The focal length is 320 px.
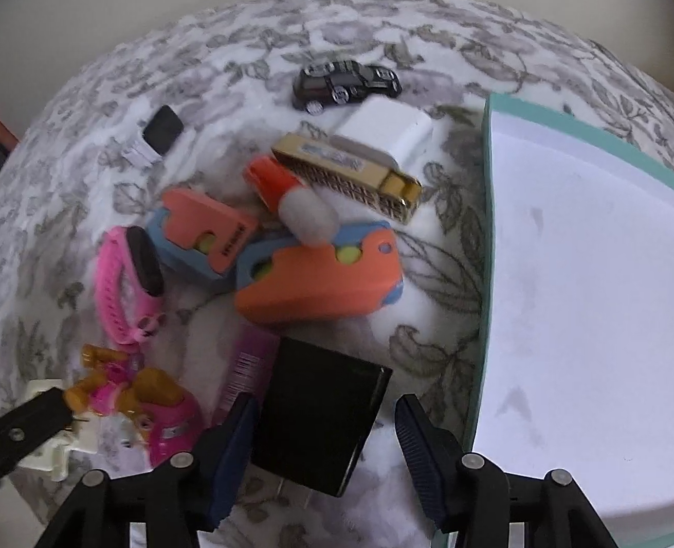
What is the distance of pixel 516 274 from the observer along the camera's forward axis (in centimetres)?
13.3

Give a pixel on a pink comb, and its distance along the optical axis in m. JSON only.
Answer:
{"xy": [246, 370], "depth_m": 0.118}

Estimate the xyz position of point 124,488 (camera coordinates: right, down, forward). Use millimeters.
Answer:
(-56, 54, 54)

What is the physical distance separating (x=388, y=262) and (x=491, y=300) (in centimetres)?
4.2

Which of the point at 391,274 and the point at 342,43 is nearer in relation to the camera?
the point at 391,274

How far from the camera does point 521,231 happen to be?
14.1 cm

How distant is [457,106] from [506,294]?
0.134 metres

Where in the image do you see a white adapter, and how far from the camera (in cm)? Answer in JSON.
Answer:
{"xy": [385, 126], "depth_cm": 14.7}

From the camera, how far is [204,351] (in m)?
0.141

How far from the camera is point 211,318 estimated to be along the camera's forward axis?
14.7cm

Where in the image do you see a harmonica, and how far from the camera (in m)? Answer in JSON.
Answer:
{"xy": [348, 174], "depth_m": 0.145}

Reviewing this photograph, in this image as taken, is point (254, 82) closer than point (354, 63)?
No

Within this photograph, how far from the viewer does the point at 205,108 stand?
8.58 inches

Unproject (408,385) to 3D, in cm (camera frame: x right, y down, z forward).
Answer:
(3.1, 4.6, 12.4)

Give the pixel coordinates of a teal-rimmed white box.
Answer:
[485, 261]

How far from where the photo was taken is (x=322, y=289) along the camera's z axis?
0.123m

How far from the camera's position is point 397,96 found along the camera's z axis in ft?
0.618

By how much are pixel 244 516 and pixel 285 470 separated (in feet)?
0.160

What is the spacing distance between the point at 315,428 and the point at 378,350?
0.047 meters

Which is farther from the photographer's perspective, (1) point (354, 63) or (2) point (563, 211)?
(1) point (354, 63)

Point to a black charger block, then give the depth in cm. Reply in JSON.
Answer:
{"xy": [319, 417], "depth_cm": 9.7}

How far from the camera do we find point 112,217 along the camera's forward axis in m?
0.189

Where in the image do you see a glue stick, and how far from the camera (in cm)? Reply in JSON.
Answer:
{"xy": [292, 201], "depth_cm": 12.6}
